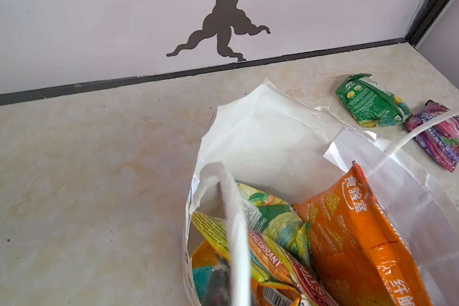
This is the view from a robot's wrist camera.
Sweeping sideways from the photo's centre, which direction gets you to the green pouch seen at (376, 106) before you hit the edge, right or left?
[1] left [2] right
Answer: [2] right
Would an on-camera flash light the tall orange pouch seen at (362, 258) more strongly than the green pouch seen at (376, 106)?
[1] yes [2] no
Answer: [1] yes
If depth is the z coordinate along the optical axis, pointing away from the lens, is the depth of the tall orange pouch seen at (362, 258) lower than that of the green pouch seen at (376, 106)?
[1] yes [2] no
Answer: [1] yes
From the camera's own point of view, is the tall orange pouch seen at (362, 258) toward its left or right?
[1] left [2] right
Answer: [2] right
